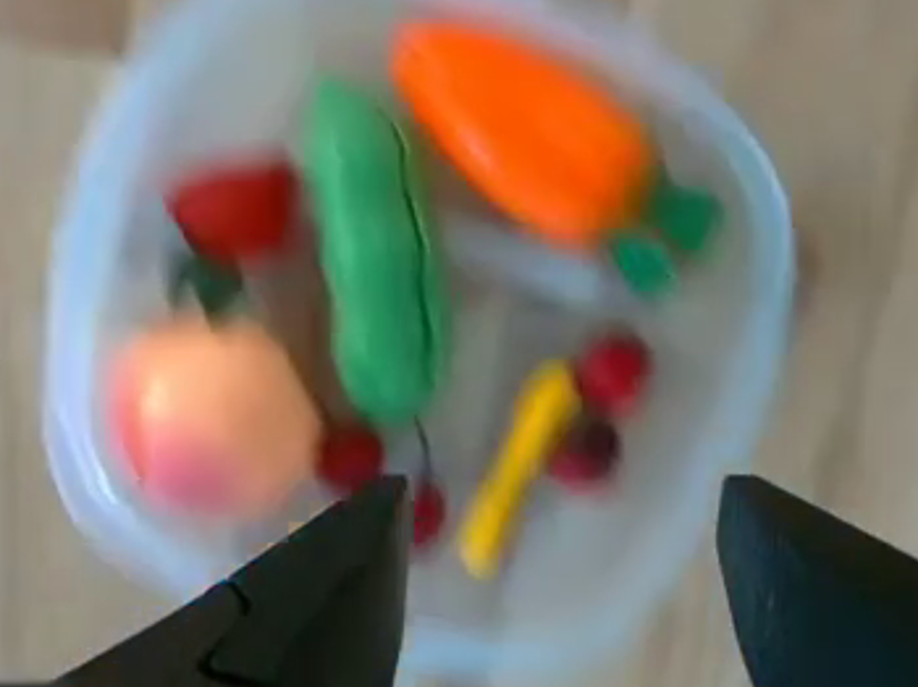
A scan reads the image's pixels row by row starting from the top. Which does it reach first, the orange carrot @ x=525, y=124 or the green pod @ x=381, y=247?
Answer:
the orange carrot
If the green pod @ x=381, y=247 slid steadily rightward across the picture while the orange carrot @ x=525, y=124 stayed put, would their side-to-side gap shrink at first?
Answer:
yes
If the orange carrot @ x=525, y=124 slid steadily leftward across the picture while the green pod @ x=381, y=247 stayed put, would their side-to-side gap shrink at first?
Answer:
yes
